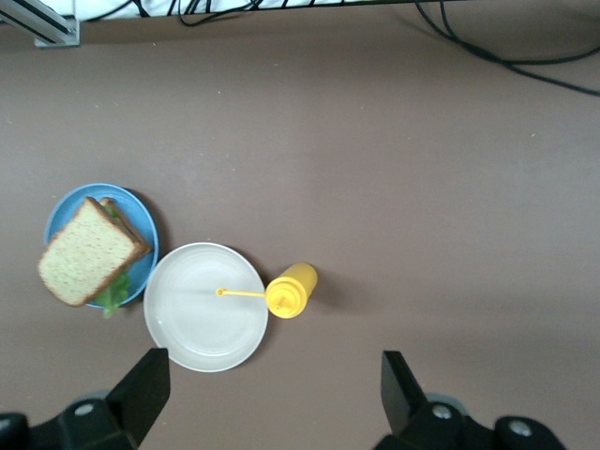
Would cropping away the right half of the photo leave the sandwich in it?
yes
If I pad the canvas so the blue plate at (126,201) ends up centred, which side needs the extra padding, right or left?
left
